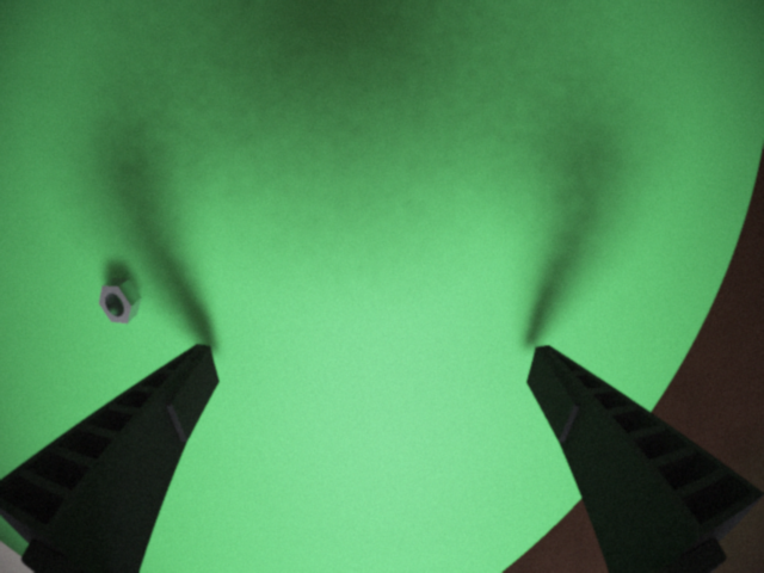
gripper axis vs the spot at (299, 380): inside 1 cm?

no

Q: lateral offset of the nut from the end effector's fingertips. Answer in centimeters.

left 8.5

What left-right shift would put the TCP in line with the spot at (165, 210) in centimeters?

left 5.9

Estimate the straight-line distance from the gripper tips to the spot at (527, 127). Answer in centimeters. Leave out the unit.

7.9

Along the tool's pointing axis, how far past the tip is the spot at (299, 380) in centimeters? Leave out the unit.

0.7

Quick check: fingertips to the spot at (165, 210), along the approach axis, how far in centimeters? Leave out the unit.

0.7

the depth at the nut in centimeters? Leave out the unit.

9.4

